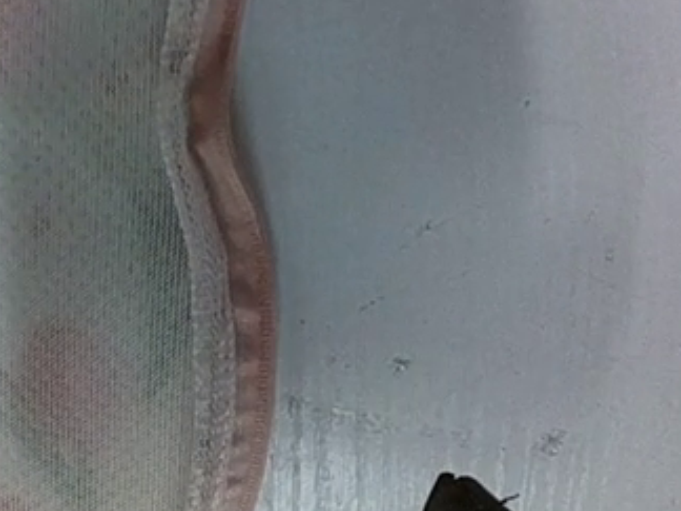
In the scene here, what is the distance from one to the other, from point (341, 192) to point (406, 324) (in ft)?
0.092

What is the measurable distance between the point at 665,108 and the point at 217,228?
3.45 inches

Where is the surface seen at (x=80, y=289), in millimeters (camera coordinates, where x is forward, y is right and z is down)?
(134, -50, 7)

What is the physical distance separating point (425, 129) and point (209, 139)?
3.9 centimetres

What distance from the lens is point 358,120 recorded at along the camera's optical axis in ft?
0.422

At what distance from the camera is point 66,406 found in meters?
0.139

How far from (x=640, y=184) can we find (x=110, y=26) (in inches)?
4.12

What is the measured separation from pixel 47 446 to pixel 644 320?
12.5 centimetres

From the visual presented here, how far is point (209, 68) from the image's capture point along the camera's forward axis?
0.121 metres

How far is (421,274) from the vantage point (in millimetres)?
135

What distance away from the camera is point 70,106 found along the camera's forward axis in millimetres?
126

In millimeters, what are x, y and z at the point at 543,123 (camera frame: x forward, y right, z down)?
(129, 38, -23)

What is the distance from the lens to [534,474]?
0.474 feet

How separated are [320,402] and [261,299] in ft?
0.081

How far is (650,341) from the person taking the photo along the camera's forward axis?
0.139 m

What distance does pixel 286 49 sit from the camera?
0.125 m

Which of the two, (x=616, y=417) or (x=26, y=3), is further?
(x=616, y=417)

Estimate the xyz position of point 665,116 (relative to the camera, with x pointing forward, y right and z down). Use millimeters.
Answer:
(129, 63, -24)

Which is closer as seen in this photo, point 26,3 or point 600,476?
point 26,3

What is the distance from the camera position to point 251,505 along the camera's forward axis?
14.4cm
